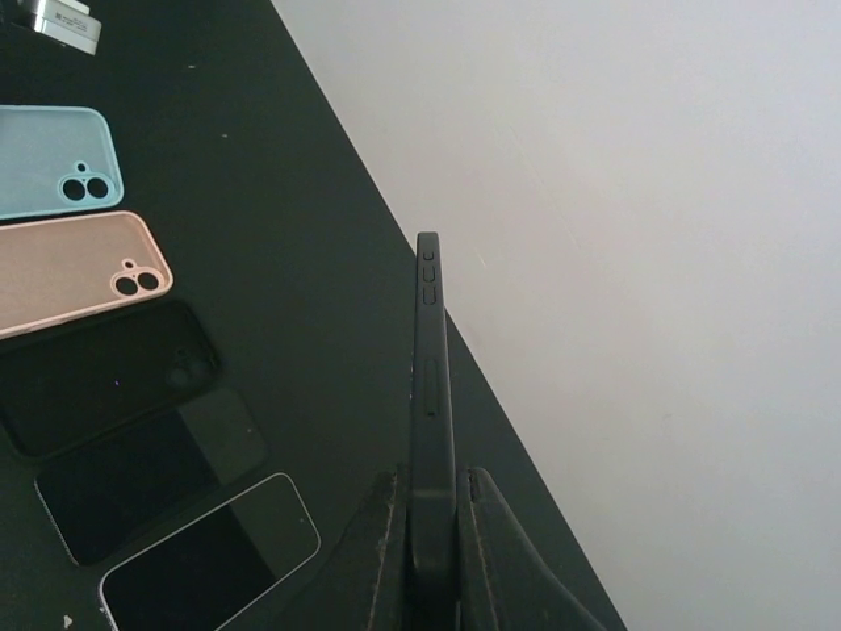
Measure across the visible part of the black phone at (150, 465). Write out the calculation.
Real span ≈ 6.7 cm
Edge pixels: (131, 428), (174, 513)
Apparent span = √((174 − 131)² + (513 − 428)²) = 95 px
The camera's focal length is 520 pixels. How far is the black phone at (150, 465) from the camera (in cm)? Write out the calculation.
Depth = focal length × real span ÷ apparent span = 520 × 6.7 ÷ 95 = 36.7 cm
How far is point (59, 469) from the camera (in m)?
0.32
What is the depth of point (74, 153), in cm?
41.0
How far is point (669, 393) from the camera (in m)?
0.53
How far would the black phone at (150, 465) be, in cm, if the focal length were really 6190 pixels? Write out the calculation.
Depth = focal length × real span ÷ apparent span = 6190 × 6.7 ÷ 95 = 436.6 cm
